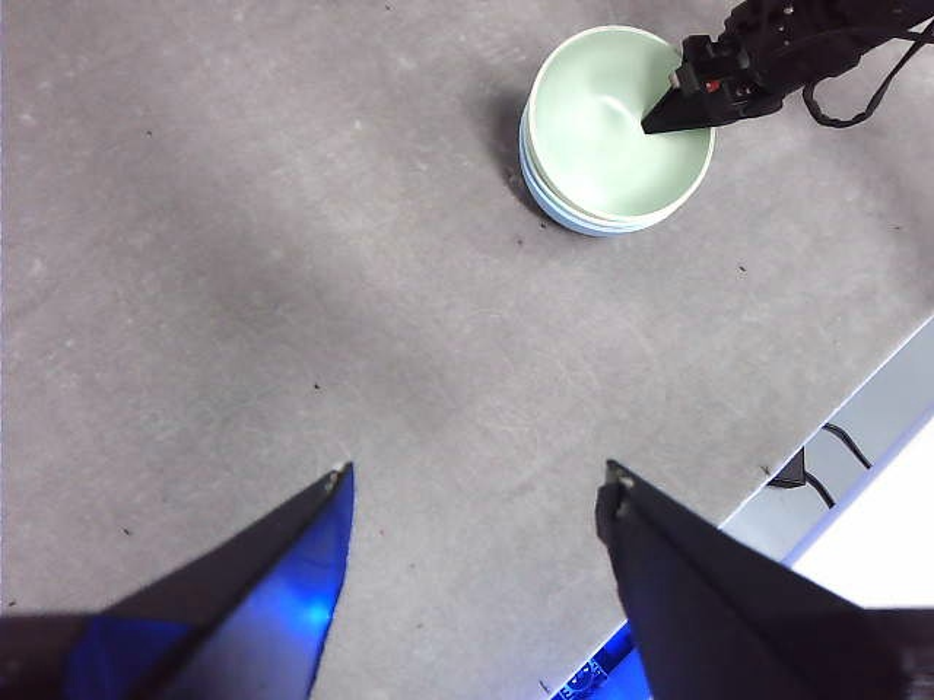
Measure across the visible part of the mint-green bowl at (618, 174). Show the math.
True size ≈ 14.7 cm
Opposite edges: (574, 37), (656, 223)
Apparent size = √((656 − 574)² + (223 − 37)²) = 203 px
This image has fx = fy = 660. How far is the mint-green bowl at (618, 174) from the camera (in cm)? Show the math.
Distance = focal length × true size ÷ apparent size = 660 × 14.7 ÷ 203 = 47.8 cm
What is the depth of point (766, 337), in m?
0.524
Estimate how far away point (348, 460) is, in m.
0.450
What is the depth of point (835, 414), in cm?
51.9
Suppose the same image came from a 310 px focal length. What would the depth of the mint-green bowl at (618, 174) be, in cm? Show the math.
Distance = focal length × true size ÷ apparent size = 310 × 14.7 ÷ 203 = 22.4 cm
